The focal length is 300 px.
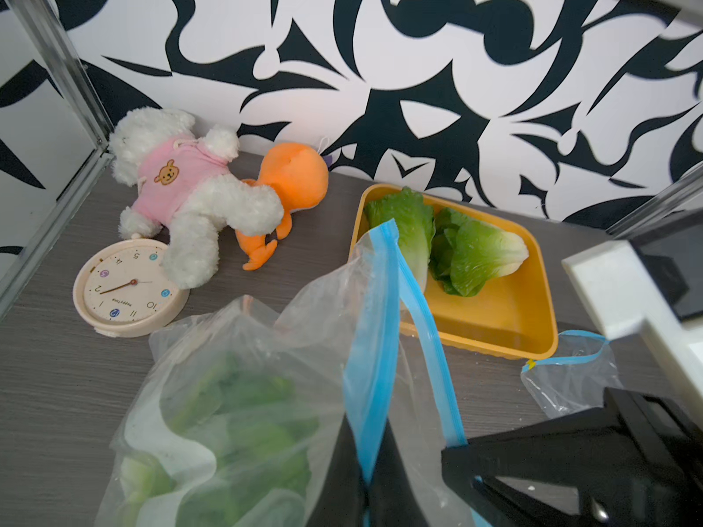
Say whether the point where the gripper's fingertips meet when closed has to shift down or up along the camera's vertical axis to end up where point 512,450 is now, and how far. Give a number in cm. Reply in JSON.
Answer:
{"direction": "down", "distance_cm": 3.1}

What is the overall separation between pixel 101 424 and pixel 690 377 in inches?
19.52

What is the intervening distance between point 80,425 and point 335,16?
580 millimetres

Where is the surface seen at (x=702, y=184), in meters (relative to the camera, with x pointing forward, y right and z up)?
(0.580, 0.727, 0.153)

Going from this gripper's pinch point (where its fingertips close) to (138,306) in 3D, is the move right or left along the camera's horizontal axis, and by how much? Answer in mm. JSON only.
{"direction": "left", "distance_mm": 278}

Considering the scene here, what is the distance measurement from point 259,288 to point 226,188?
0.487 ft

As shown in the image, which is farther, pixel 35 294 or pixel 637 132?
pixel 637 132

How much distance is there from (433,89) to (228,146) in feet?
1.131

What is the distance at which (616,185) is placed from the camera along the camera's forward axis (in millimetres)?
638

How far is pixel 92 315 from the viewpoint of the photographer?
375mm

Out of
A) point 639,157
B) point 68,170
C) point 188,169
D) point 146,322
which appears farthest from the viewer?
point 639,157

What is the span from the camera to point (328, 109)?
51.7 cm

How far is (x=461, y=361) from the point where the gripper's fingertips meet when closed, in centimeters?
44.2

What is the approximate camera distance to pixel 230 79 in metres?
0.482

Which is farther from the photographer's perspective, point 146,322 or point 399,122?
point 399,122

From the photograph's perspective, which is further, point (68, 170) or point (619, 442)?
point (68, 170)

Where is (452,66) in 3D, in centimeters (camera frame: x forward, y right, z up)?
(45.7, 16.3, 29.5)

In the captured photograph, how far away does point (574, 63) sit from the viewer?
44.4 cm

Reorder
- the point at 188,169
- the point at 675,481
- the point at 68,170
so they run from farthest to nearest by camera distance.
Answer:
the point at 68,170 → the point at 188,169 → the point at 675,481

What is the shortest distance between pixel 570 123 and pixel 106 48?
2.586 feet

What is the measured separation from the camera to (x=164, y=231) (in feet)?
1.519

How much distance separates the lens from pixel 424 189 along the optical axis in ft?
2.175

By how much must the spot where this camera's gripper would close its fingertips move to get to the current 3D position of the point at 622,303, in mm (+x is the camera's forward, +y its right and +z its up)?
(5, 93, 34)

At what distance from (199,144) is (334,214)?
0.244 metres

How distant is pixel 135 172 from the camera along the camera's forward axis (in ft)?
1.430

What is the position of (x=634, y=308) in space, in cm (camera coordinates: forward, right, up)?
(10.0, 9.8, -1.5)

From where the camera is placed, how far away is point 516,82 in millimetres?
471
